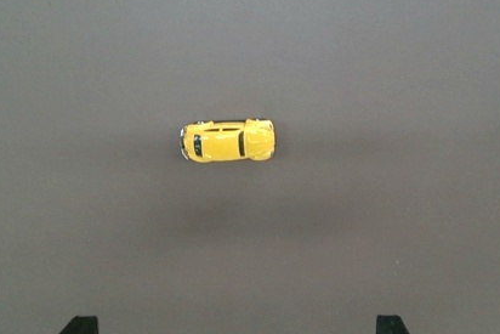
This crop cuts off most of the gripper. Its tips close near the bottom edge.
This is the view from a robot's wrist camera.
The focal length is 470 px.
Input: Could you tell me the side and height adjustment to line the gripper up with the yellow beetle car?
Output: Approximately 1.5 inches left and 1.4 inches up.
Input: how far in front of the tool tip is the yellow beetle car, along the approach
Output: Still 14.7 inches.
